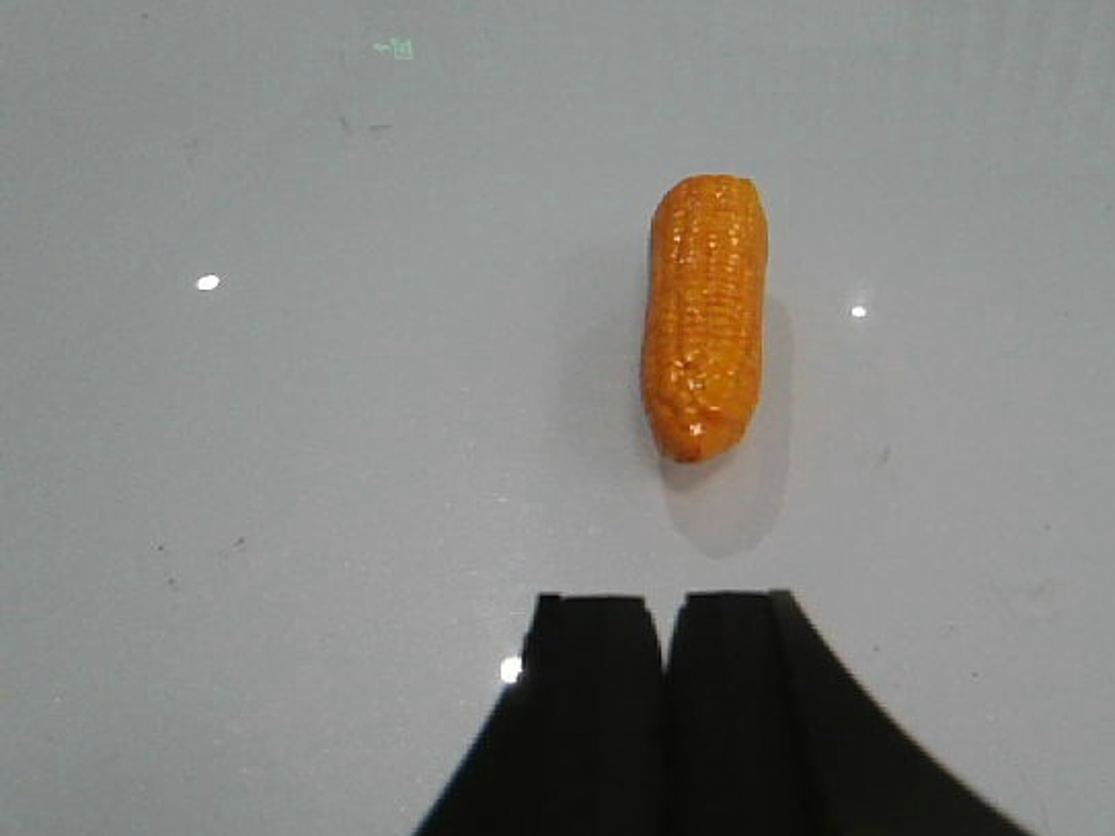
Is the breadth of the corn smaller than 8 centimetres?
(A) No (B) Yes
Answer:
(B) Yes
How far from the camera would you say the corn is?
(A) 13 centimetres (B) 21 centimetres (C) 35 centimetres
Answer:
(C) 35 centimetres
